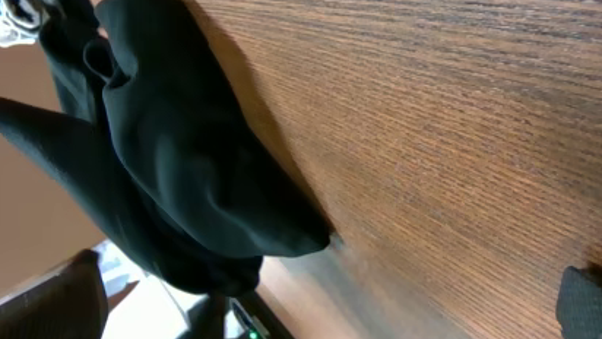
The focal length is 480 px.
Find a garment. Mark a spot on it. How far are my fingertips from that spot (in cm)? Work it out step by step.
Where the fingertips would meet: pixel (342, 288), depth ≈ 9.5 cm
Garment: pixel (158, 158), depth ≈ 20.8 cm
Forward = object depth - fingertip depth = 20.8 - 9.5 = 11.3 cm
Right of the fingertips ≈ -8.1 cm
Down from the fingertips ≈ -1.5 cm
Distance = sqrt(forward^2 + right^2 + down^2) = sqrt(11.3^2 + (-8.1)^2 + (-1.5)^2) = 14.0 cm
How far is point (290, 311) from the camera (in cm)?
48.3
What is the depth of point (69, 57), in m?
0.267
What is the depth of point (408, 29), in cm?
10.0
